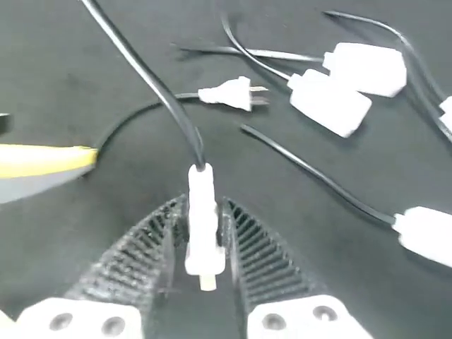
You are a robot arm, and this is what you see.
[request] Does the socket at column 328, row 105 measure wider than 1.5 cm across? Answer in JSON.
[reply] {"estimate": true}
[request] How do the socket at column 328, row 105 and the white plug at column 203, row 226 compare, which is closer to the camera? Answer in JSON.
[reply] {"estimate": "white plug"}
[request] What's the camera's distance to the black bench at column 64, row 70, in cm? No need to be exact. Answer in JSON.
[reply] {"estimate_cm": 29}
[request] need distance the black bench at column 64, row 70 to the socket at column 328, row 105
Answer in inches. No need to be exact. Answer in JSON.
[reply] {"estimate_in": 9}
